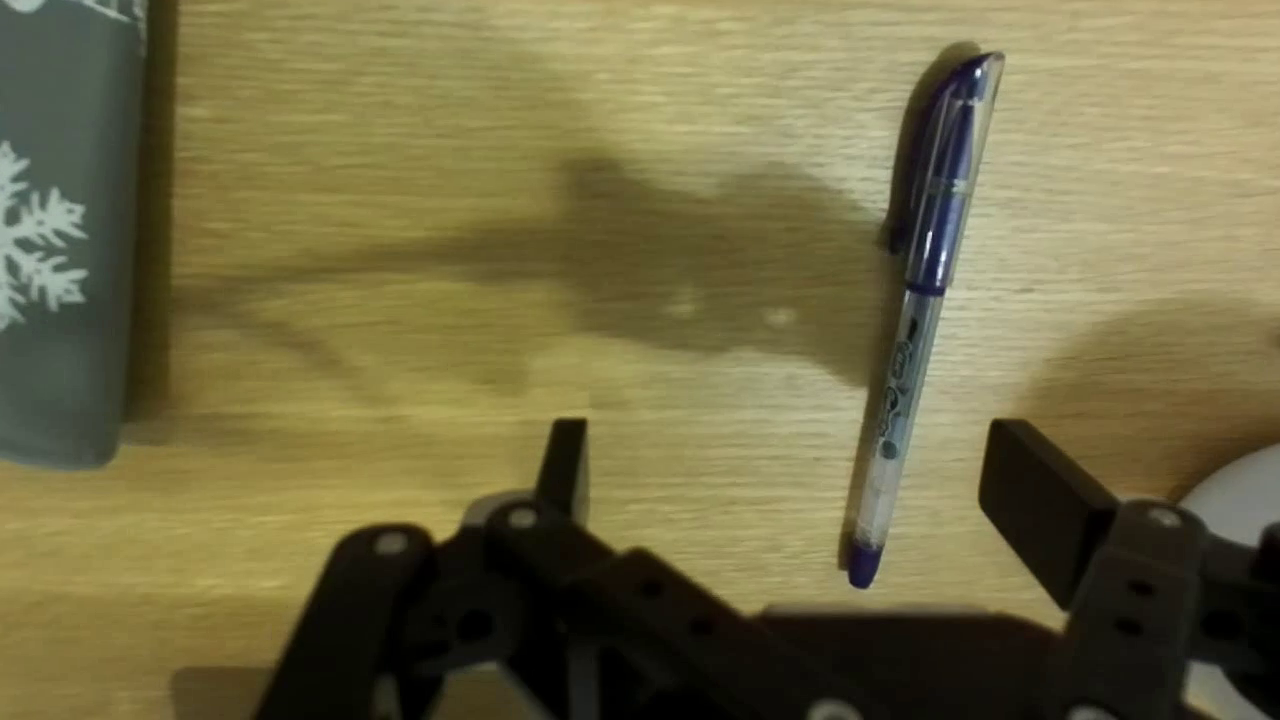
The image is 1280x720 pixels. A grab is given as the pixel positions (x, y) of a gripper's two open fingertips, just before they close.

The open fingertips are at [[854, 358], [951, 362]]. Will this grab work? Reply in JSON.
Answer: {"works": true}

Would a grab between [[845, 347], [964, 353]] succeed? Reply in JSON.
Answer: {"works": true}

